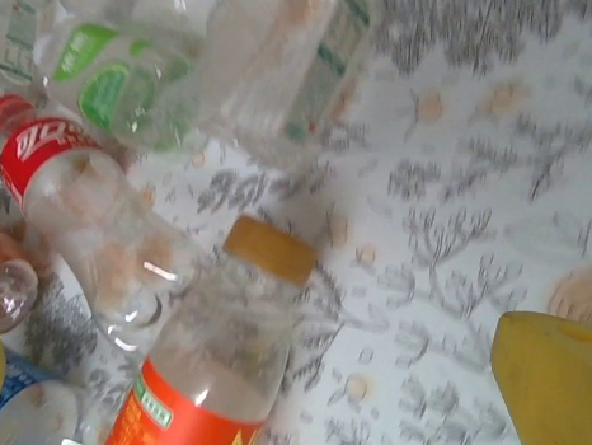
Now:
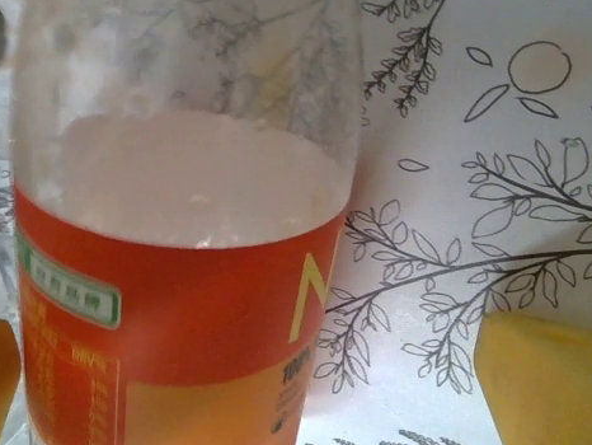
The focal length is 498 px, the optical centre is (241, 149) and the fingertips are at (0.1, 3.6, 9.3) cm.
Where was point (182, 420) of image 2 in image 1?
out of view
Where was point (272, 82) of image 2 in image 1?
[252, 360]
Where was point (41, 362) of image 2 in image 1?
[125, 438]
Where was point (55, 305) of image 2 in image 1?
[145, 414]
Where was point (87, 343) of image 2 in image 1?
[151, 433]
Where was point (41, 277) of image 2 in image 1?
[145, 402]
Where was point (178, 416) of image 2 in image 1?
out of view
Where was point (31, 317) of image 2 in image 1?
[130, 418]
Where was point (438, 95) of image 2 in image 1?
[320, 388]
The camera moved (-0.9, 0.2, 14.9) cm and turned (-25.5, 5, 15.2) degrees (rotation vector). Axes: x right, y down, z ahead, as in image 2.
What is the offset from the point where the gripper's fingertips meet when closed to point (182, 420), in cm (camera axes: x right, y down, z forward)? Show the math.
Match in image 1: out of view, so can't triangulate
Depth: about 7.8 cm
Right of the camera = (x - centre x) * depth / focal length = (182 - 241) * 7.8 / 498 = -0.9 cm
Down from the camera = (y - centre y) * depth / focal length = (420 - 149) * 7.8 / 498 = 4.2 cm
Offset = (right, down, depth) - fingertips = (-0.9, 4.2, 7.8) - (0.1, 3.6, 9.3) = (-1.0, 0.6, -1.5) cm
If I closed now, would that point be between the fingertips? yes
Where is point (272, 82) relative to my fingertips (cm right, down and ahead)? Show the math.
Match in image 1: (252, 360)
Lens distortion: too large to triangulate
Depth: about 10.9 cm
Right of the camera = (x - centre x) * depth / focal length = (272 - 241) * 10.9 / 498 = 0.7 cm
Down from the camera = (y - centre y) * depth / focal length = (82 - 149) * 10.9 / 498 = -1.5 cm
Offset = (right, down, depth) - fingertips = (0.7, -1.5, 10.9) - (0.1, 3.6, 9.3) = (0.6, -5.1, 1.6) cm
If I closed now, would that point be between the fingertips? no
